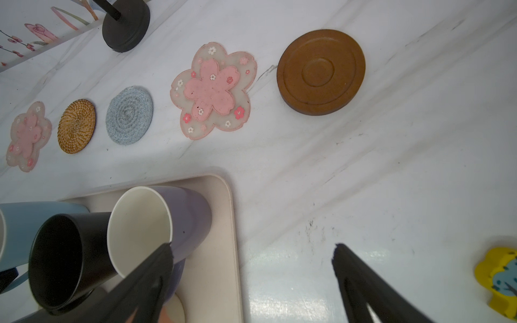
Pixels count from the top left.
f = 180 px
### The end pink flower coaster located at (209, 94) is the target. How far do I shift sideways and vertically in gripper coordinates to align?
left: 6.5 centimeters / up: 3.4 centimeters

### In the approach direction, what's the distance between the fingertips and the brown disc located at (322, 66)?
20.0 centimeters

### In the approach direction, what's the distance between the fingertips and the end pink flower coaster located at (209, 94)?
23.8 centimeters

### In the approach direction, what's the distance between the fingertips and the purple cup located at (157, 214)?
12.7 centimeters

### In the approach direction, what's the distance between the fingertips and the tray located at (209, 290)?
7.7 centimeters

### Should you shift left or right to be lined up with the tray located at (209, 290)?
left

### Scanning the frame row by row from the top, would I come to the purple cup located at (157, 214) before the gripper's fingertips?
yes

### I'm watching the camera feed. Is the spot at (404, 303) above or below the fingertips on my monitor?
below

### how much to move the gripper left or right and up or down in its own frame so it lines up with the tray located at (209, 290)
left: 5.5 centimeters / down: 17.4 centimeters

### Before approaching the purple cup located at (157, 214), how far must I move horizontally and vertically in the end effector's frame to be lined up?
left: 12.8 centimeters / down: 9.6 centimeters

